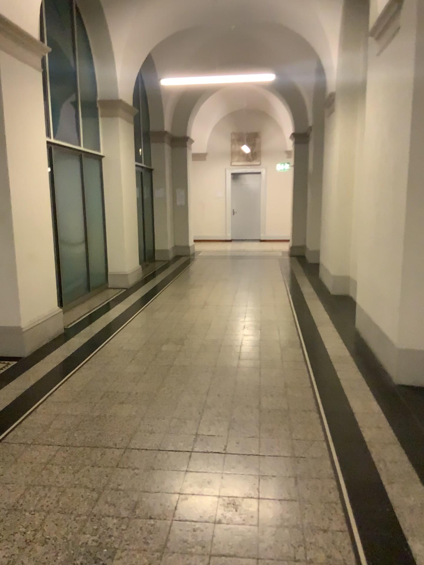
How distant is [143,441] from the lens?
287 centimetres

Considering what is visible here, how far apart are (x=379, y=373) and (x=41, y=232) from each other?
3447 millimetres

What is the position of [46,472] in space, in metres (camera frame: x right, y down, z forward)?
(-0.90, 1.07, 2.56)

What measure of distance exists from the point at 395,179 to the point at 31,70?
11.4ft

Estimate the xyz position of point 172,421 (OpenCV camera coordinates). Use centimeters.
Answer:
(-26, 97, 312)

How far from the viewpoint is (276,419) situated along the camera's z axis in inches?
123

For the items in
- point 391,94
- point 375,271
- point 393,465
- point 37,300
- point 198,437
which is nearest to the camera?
point 393,465

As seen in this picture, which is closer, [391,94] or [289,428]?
[289,428]

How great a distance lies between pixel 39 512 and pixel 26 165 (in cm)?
323

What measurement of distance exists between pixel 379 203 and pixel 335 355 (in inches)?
56.1

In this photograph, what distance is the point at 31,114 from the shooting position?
4441 millimetres

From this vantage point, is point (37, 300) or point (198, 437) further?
point (37, 300)

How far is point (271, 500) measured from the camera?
2.30 meters

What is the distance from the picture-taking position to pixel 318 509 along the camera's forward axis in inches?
87.6

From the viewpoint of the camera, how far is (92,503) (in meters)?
2.30

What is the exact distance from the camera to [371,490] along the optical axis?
2.36m

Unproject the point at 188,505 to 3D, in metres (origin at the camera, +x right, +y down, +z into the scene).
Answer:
(-0.11, 1.11, 2.27)

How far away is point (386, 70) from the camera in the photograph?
3898mm

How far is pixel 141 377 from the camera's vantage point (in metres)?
3.90

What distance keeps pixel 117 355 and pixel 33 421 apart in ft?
4.46

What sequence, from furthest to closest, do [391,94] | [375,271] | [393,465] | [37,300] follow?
[37,300]
[375,271]
[391,94]
[393,465]

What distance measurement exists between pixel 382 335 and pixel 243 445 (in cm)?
193
